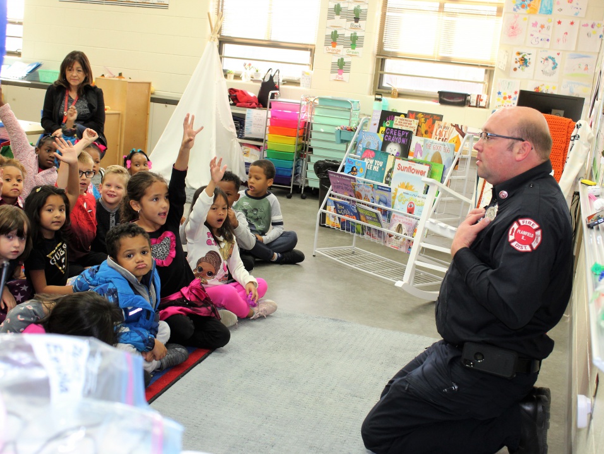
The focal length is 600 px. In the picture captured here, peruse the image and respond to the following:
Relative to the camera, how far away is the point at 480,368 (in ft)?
6.34

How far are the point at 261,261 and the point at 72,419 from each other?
3903mm

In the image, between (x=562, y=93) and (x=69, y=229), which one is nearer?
(x=69, y=229)

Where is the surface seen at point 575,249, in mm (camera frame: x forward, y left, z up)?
(3978, -1809, -148)

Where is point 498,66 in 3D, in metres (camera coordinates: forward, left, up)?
(5.99, -1.95, 1.59)

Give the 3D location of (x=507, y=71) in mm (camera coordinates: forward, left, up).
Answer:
(5995, -2042, 1543)

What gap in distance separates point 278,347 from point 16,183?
1.53 metres

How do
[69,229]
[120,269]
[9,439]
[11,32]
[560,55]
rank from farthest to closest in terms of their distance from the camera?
[11,32] > [560,55] > [69,229] > [120,269] > [9,439]

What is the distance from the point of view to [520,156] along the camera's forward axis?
1958 mm

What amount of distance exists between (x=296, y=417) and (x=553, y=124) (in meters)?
2.65

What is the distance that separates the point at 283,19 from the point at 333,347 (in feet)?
18.4

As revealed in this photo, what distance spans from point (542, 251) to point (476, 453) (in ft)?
2.47

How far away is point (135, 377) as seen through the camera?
74 cm

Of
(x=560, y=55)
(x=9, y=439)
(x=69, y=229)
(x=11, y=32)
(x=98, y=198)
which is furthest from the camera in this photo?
(x=11, y=32)

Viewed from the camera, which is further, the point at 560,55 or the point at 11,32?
the point at 11,32

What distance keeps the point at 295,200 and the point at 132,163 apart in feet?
9.52

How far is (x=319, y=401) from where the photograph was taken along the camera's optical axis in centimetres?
251

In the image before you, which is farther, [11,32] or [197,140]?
[11,32]

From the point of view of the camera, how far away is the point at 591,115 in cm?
499

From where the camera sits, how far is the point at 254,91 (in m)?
7.57

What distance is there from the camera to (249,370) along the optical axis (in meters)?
2.72

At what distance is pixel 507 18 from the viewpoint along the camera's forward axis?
19.3 feet

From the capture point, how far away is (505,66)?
5949 mm
